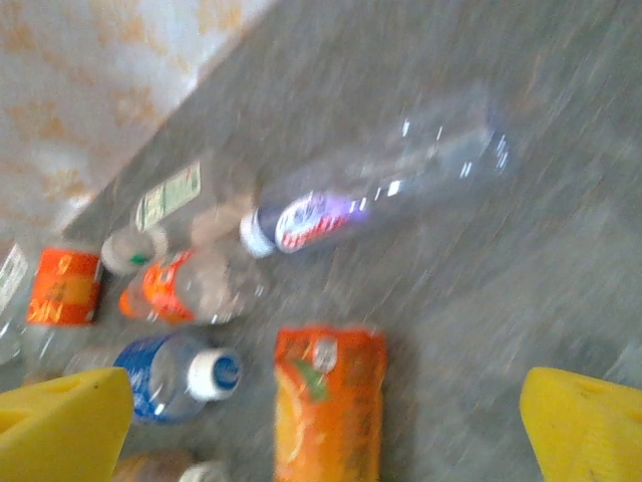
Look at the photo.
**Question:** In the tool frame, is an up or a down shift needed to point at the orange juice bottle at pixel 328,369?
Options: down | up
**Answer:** down

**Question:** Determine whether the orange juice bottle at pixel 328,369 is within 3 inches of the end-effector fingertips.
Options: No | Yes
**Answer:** No

